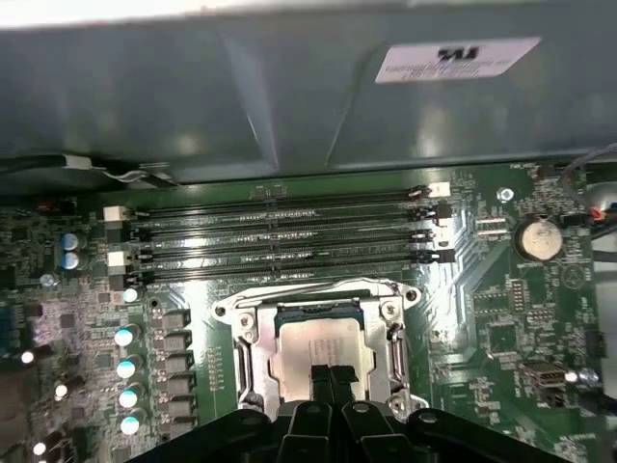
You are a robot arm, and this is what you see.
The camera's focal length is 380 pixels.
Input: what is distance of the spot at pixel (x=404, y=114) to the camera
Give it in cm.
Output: 11.4 centimetres
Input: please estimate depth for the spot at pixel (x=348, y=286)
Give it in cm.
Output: 18.7 centimetres
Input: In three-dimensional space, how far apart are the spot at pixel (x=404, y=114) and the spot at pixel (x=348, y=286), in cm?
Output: 9.6 centimetres
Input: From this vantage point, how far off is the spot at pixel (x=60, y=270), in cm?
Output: 18.6 centimetres
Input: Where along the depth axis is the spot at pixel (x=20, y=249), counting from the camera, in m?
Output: 0.185 metres
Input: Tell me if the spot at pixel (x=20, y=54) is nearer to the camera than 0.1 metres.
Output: Yes
